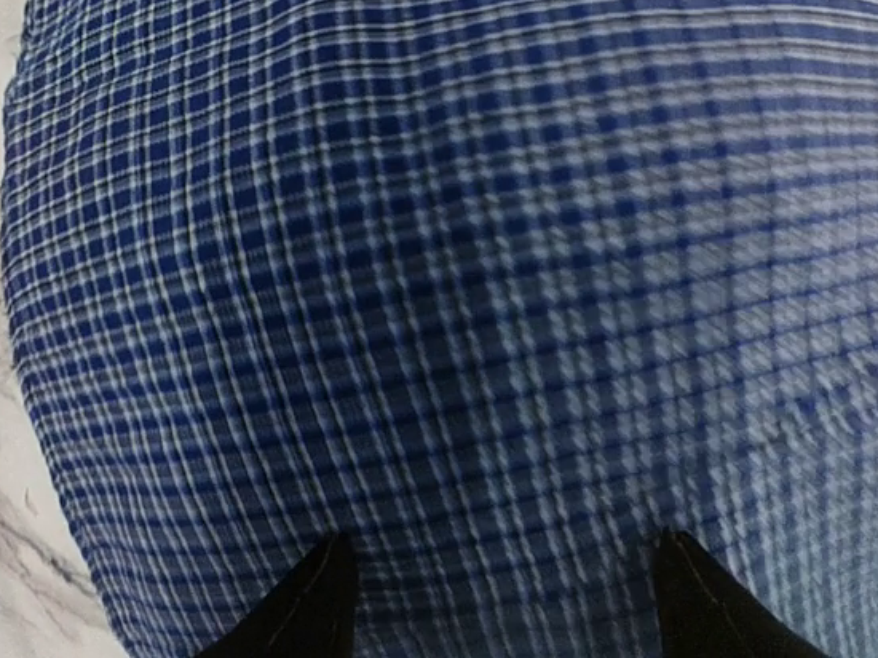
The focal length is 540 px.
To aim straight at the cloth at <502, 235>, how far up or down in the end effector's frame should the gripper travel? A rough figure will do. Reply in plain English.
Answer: Looks like 0.06m up.
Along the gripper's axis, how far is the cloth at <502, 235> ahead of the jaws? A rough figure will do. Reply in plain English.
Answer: Close to 0.03m.
